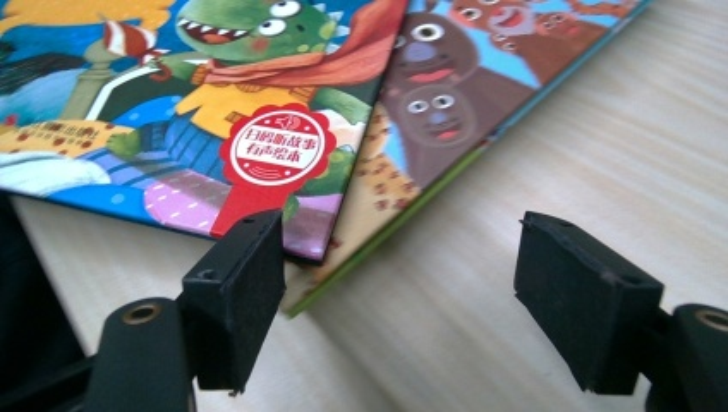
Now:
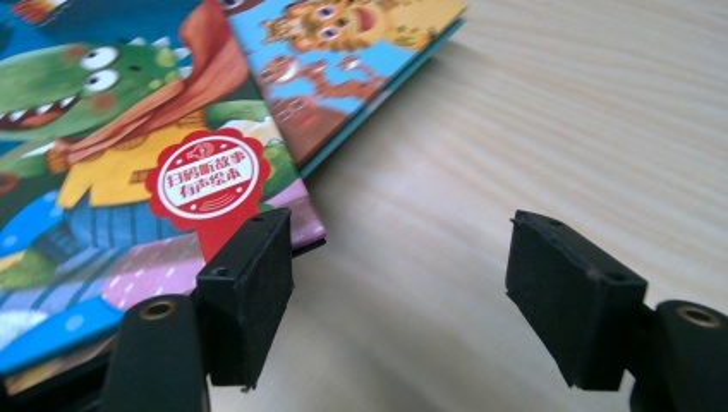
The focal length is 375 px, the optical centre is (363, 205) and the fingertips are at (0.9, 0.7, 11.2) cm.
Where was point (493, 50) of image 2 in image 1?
[706, 1]
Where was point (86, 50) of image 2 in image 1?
out of view
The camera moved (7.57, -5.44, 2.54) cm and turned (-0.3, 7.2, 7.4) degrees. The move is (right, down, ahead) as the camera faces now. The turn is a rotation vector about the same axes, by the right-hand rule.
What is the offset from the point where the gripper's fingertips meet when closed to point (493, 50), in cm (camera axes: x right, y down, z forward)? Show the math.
Same point in image 1: (706, 1)
Lens distortion: small
Corrected for the turn = (706, 1) rotated by (0.3, -7.2, -7.4) degrees = (604, -18)
Shift in x = 604 − 493 = 111 px
Pixels from centre = 604 − 363 = 241 px
Depth = (focal length × move right − pixels from centre × move ahead) / shift = (375 × 7.57 − 241 × 2.54) / 111 = (2838.75 − 612.14) / 111 = 2226.61 / 111 = 20.1 cm
Right of the camera = (x − centre x) × depth / focal length = (493 − 363) × 20.1 / 375 = 7.0 cm
Down from the camera = (y − centre y) × depth / focal length = (50 − 205) × 20.1 / 375 = -8.3 cm
Offset = (right, down, depth) − fingertips = (7.0, -8.3, 20.1) − (0.9, 0.7, 11.2) = (6.1, -9.0, 8.9) cm
Would closing now pinch that exact spot? no
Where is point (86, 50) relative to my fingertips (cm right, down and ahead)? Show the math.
Same point in image 1: out of view, so can't triangulate
Depth by eye ≈ 15.6 cm
Right of the camera ≈ -11.7 cm
Down from the camera ≈ -6.5 cm
Offset = (right, down, depth) − fingertips = (-11.7, -6.5, 15.6) − (0.9, 0.7, 11.2) = (-12.6, -7.2, 4.4) cm
Would closing now pinch that exact spot? no
